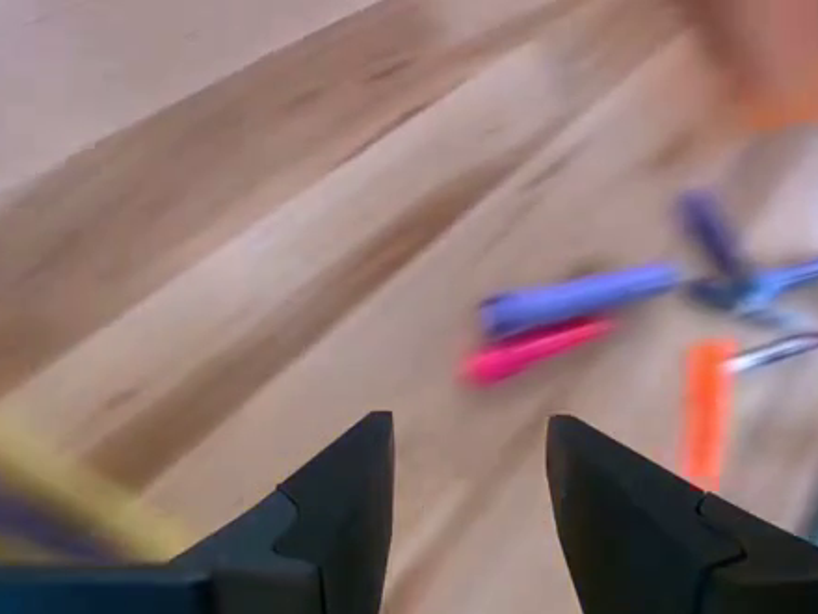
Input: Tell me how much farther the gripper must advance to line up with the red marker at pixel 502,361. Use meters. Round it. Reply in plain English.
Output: Ignoring sideways offset, the red marker at pixel 502,361 is ahead of the fingertips along the gripper's pointing direction by 0.13 m.
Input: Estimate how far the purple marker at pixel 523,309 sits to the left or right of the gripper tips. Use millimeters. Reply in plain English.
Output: The lateral move that lines the hand up with the purple marker at pixel 523,309 is 29 mm right.
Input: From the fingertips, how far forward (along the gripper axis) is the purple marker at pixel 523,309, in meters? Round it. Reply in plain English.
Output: The axial distance from the jaws to the purple marker at pixel 523,309 is 0.14 m.
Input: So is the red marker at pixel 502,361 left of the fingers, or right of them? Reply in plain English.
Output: Aligning the TCP with the red marker at pixel 502,361 requires a shift to the right.
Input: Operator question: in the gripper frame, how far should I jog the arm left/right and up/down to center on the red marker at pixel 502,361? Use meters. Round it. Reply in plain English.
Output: Aligning the claw with the red marker at pixel 502,361 in the gripper's own frame takes 0.02 m right and 0.04 m down.
